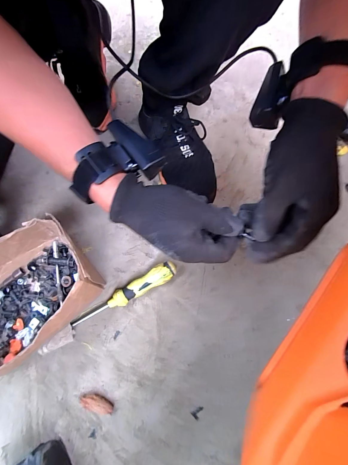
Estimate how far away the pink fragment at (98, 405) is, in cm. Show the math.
Opposite edges: (79, 397), (113, 409)
True size across the view ≈ 5.2 cm
Size in the image = sqrt((113 - 79)^2 + (409 - 397)^2) = 36 px
Focal length ≈ 230 px
Distance = focal length * true size / size in the image = 230 * 5.2 / 36 = 33.2 cm
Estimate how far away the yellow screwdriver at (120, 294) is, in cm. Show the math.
Opposite edges: (72, 327), (175, 265)
True size across the view ≈ 19.7 cm
Size in the image = sqrt((175 - 72)^2 + (327 - 265)^2) = 120 px
Distance = focal length * true size / size in the image = 230 * 19.7 / 120 = 37.8 cm
